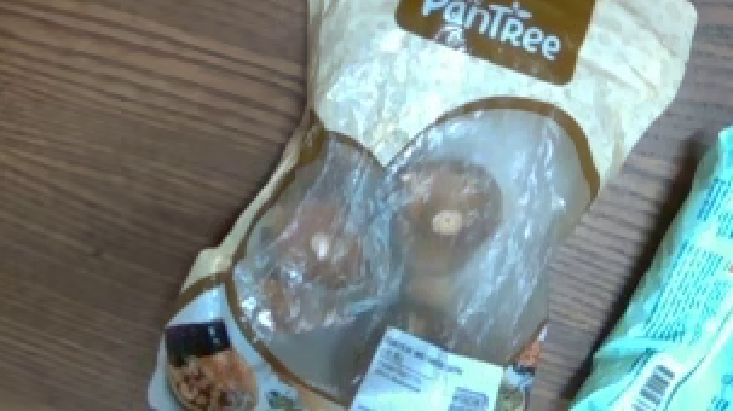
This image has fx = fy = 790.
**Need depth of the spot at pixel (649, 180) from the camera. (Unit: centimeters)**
31.8 centimetres, roughly.

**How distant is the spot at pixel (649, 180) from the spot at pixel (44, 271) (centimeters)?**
Approximately 24.7 centimetres.

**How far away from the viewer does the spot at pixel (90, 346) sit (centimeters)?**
Its depth is about 31.9 centimetres.

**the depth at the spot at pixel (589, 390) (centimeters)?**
30.1 centimetres.

